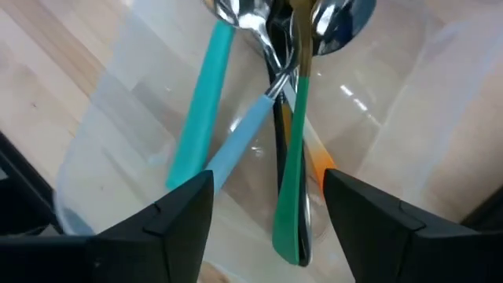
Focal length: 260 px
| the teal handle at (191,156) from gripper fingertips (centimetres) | 7 |
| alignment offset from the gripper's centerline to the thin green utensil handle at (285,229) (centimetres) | right 1 / down 4 |
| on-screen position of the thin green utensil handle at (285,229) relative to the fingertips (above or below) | below |
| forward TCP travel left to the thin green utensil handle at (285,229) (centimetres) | 2 |
